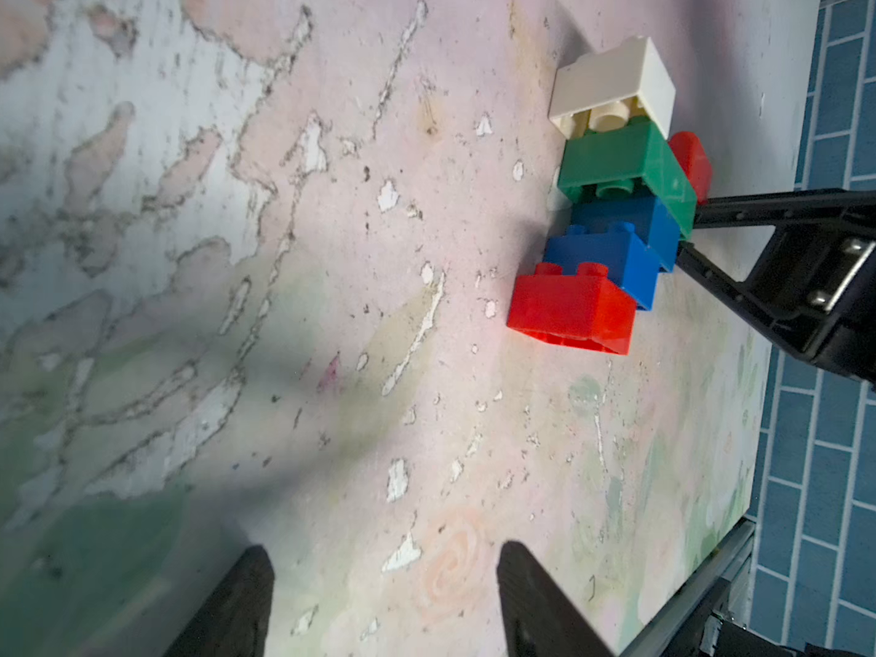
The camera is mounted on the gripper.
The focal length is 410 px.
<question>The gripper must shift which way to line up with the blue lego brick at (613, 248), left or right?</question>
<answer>Right!</answer>
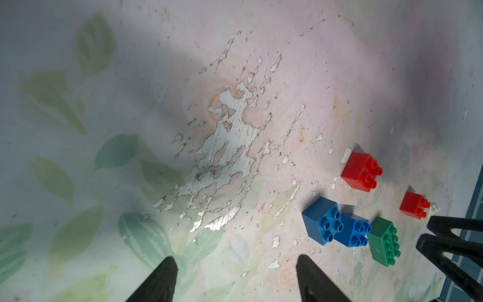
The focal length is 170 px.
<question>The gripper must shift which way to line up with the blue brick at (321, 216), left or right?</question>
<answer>Right!</answer>
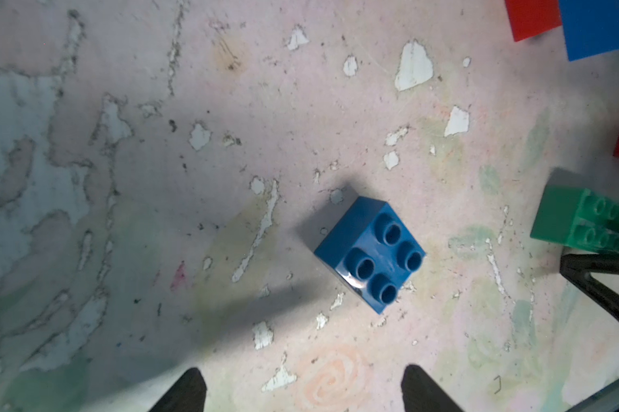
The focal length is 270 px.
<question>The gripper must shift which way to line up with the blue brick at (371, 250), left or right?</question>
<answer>Right!</answer>
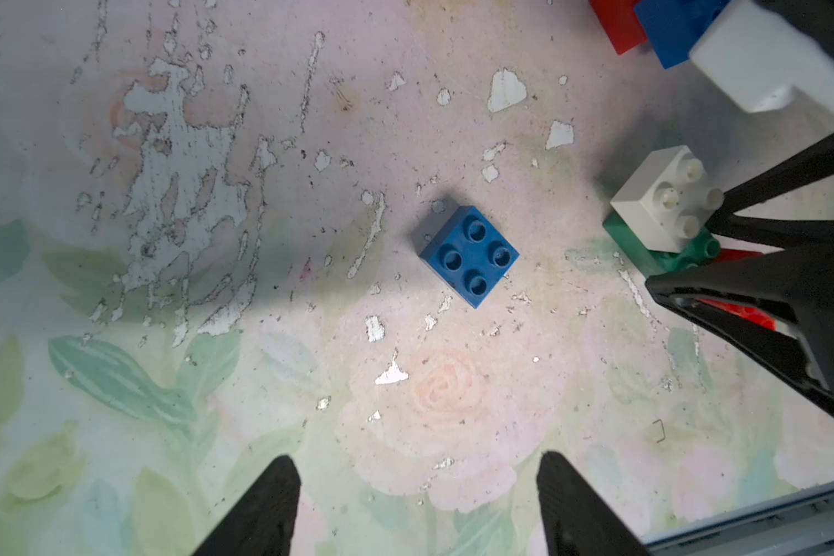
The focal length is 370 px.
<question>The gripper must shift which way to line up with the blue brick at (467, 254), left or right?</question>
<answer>Right!</answer>
